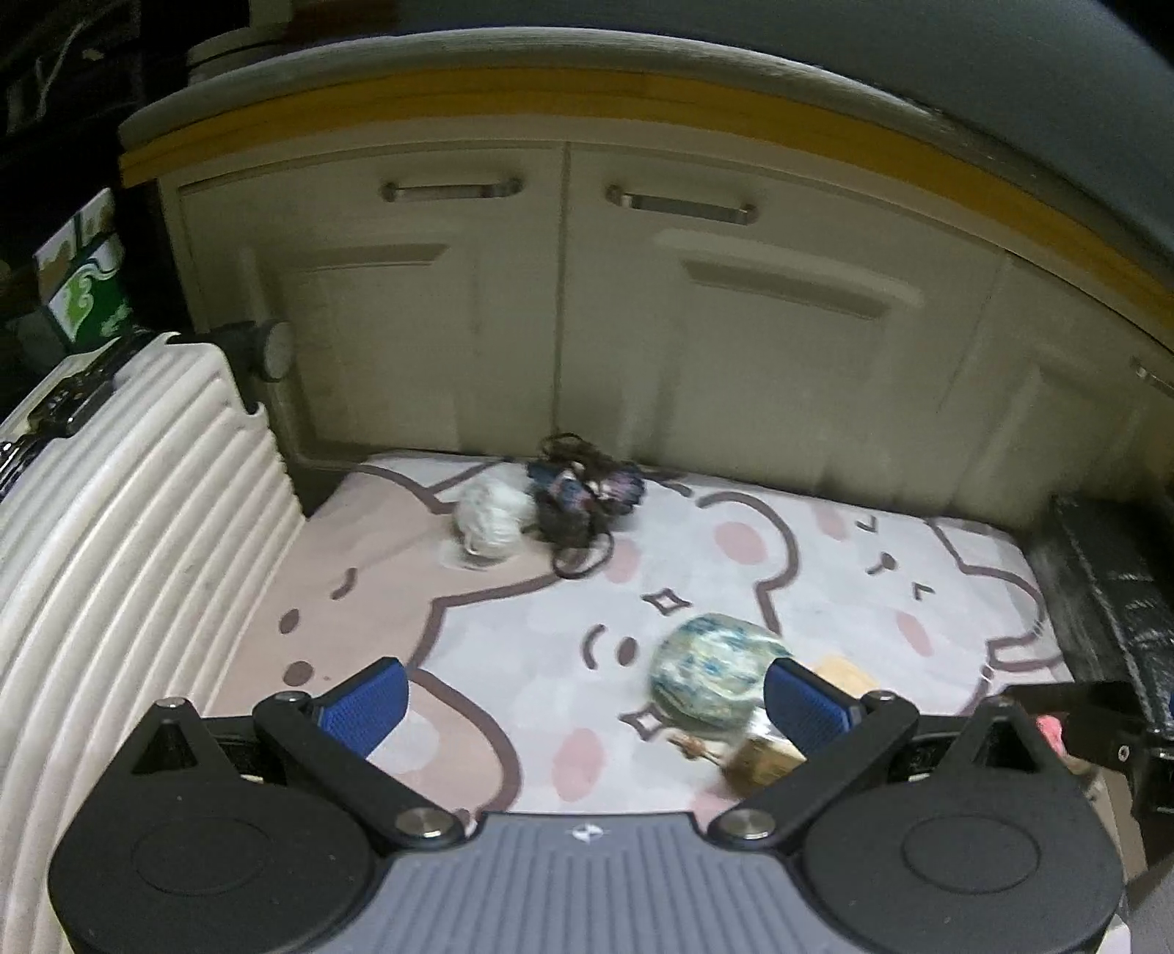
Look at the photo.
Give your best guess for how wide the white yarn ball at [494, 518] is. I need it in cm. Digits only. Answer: 6.0
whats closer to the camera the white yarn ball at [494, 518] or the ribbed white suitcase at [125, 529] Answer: ribbed white suitcase
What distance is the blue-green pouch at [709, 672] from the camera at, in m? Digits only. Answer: 0.335
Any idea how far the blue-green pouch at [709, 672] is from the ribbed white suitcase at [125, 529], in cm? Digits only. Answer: 37.3
